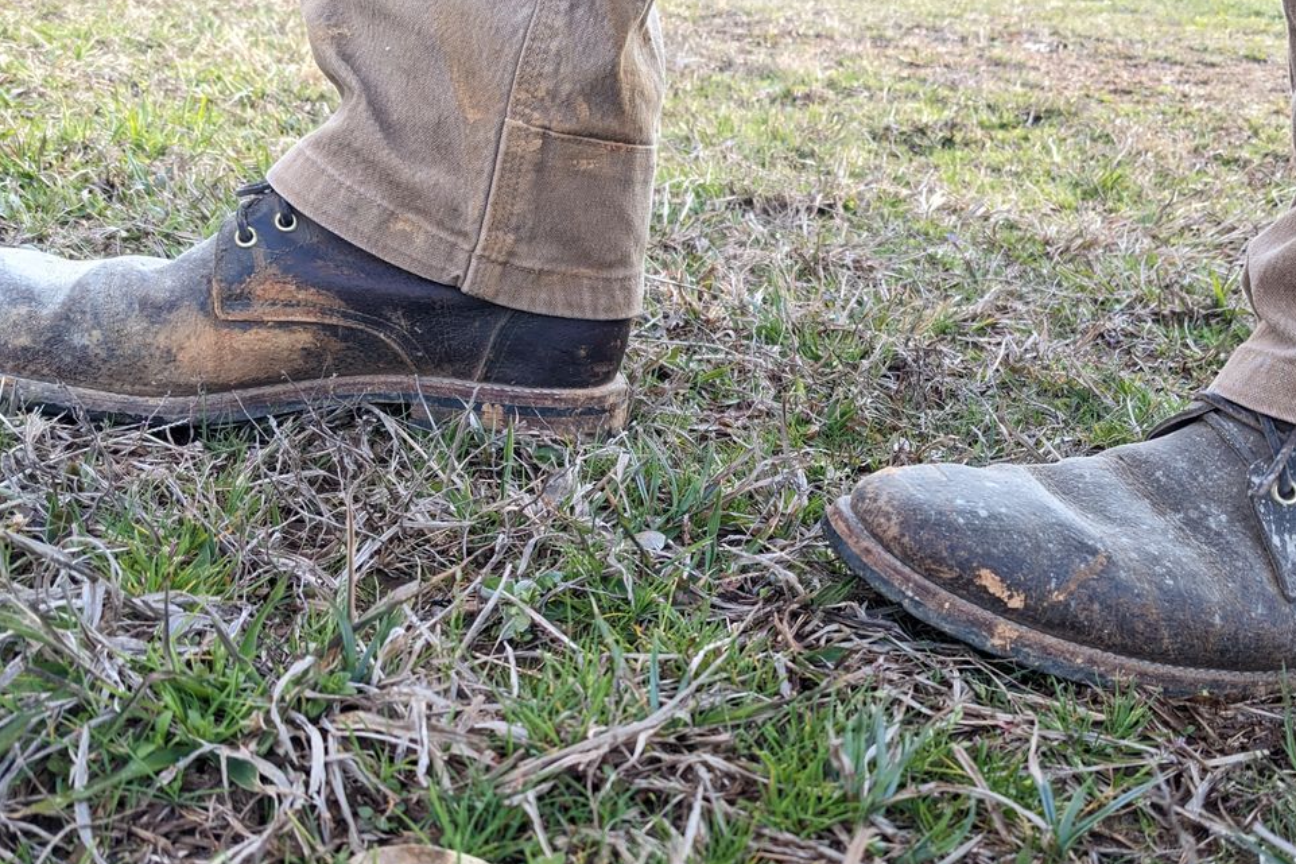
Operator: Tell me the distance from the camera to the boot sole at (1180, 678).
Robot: 0.588 m
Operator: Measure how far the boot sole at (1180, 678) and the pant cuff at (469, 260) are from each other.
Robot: 0.352 m
